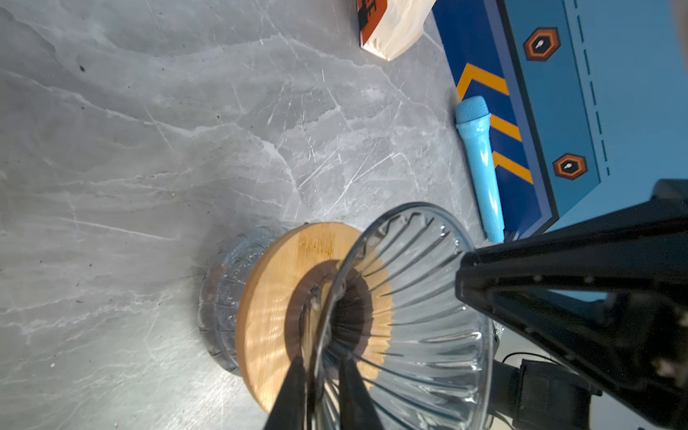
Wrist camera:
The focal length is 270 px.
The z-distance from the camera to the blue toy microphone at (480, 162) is 46.7 cm.
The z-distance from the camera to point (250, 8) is 24.3 cm.
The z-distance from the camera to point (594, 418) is 31.4 cm.
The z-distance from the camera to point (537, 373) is 36.2 cm.
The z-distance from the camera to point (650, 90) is 40.8 cm.
